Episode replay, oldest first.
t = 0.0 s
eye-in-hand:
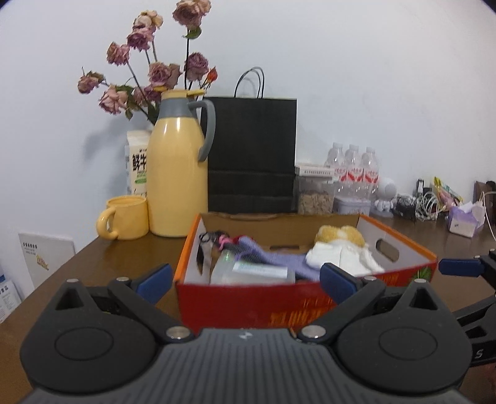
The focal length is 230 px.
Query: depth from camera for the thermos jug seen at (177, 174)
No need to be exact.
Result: 18 inches
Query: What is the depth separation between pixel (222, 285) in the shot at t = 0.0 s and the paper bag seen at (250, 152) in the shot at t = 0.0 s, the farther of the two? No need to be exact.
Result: 16 inches
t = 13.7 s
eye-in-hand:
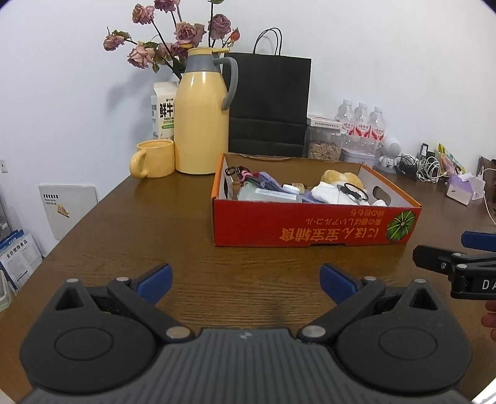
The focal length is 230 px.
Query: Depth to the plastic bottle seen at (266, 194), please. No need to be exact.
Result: 12 inches
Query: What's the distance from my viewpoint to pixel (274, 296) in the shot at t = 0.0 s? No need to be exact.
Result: 8 inches
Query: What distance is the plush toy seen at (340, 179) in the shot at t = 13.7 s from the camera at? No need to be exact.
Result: 17 inches
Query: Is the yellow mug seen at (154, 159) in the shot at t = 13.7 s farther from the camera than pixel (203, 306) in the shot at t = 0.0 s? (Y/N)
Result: Y
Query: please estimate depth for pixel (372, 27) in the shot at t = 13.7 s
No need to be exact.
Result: 22 inches
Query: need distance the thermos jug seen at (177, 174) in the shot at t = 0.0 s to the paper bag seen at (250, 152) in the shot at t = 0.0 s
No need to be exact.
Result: 9 inches
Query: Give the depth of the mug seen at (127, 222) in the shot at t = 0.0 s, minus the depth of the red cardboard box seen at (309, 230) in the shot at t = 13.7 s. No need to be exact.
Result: 5 inches
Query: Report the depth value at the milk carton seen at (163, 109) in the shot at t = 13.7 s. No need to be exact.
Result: 22 inches
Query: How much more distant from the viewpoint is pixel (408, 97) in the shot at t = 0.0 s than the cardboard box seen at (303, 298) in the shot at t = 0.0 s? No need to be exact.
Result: 18 inches
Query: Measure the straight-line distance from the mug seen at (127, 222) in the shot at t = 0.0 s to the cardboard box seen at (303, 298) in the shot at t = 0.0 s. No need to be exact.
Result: 15 inches
